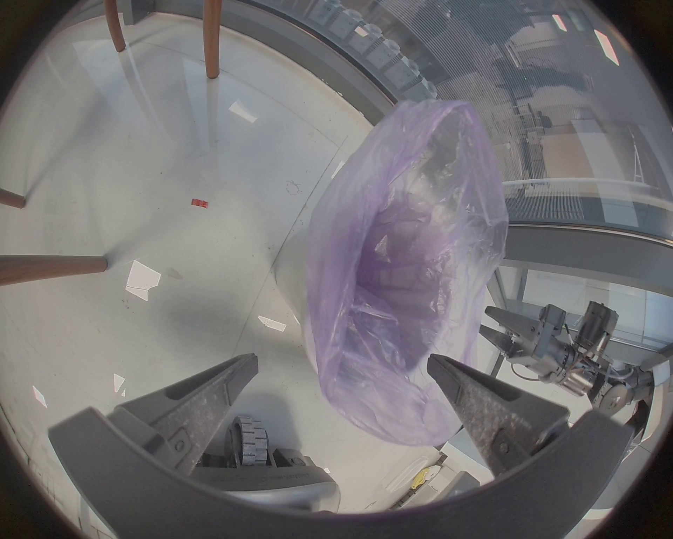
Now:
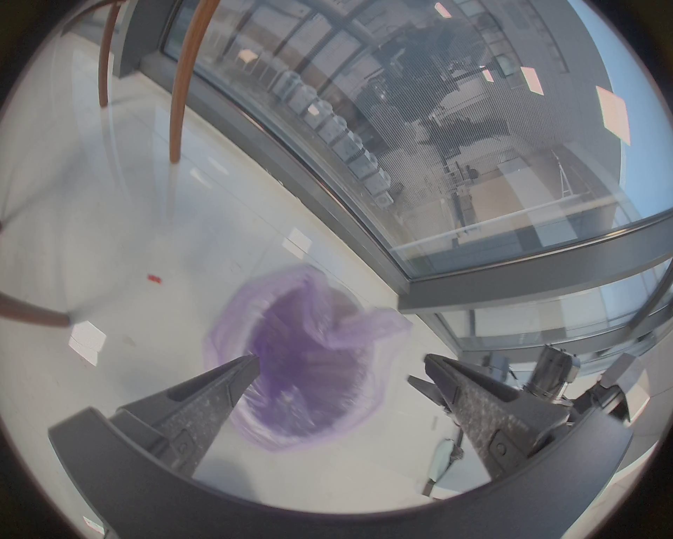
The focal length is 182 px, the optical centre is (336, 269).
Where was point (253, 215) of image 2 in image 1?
[308, 130]
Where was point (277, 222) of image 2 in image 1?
[336, 139]
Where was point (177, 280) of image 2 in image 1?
[223, 205]
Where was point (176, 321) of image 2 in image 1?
[223, 250]
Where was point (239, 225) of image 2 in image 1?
[293, 141]
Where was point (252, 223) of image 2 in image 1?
[308, 139]
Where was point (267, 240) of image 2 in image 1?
[326, 159]
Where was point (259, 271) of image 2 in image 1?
[317, 194]
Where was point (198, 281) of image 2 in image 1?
[248, 204]
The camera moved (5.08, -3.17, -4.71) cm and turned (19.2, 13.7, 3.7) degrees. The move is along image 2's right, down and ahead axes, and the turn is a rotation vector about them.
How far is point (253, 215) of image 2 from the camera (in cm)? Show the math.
Same point in image 1: (308, 130)
Lens distortion: too large to triangulate
Depth by eye ≈ 42.8 cm
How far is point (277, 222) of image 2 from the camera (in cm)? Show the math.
Same point in image 1: (336, 139)
Lens distortion: too large to triangulate
Depth by eye ≈ 47.4 cm
